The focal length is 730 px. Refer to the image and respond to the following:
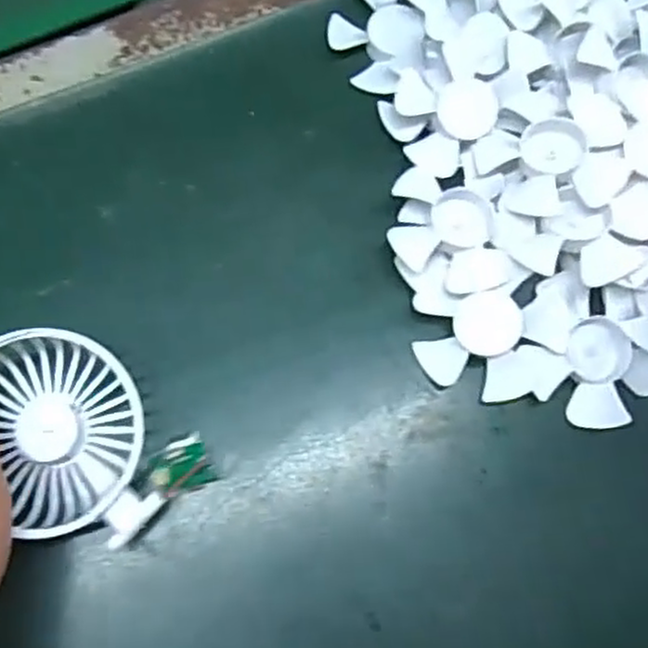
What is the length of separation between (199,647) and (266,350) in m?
0.14

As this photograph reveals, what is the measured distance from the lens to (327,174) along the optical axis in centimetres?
39.7

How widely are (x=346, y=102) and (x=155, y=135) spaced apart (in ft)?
0.35

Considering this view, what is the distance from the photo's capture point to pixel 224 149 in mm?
399

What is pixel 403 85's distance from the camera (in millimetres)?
386

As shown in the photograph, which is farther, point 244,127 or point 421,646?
point 244,127

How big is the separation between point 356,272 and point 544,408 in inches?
4.51

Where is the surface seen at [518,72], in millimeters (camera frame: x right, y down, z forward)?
(102, -133, 394)

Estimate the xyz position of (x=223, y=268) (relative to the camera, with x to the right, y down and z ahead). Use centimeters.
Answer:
(-5.3, -2.9, 38.1)

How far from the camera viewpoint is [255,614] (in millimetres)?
339

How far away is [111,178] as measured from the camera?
38.8 cm

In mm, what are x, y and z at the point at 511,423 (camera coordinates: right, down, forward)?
(91, 49, 367)

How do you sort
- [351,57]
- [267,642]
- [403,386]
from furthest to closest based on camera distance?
[351,57]
[403,386]
[267,642]

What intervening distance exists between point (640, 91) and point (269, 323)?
0.726 feet

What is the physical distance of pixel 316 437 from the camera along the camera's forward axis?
0.36 metres

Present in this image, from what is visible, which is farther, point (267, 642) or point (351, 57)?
point (351, 57)

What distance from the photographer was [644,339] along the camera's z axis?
36.2cm

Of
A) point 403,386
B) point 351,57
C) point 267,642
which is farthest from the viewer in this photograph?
point 351,57

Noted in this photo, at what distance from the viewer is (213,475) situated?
0.35m

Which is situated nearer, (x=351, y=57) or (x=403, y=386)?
(x=403, y=386)

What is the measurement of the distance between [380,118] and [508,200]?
8.3 centimetres

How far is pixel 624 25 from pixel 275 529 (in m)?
0.32

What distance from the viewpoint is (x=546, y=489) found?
1.192 ft
